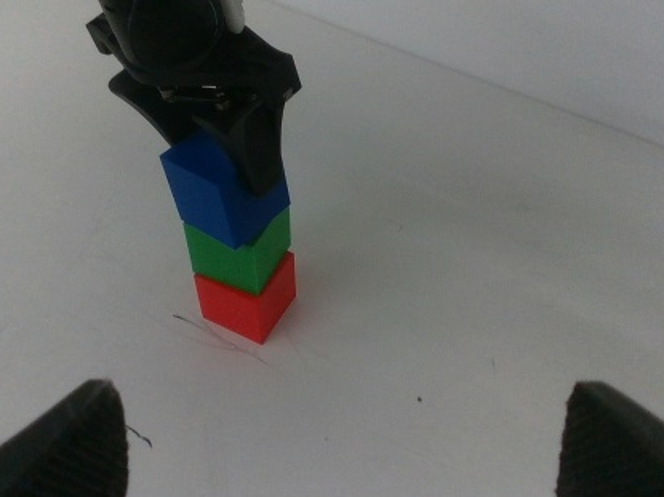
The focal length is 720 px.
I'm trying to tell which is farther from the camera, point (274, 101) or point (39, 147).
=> point (39, 147)
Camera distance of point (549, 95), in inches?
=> 27.0
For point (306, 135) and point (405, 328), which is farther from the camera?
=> point (306, 135)
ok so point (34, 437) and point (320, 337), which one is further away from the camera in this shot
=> point (320, 337)
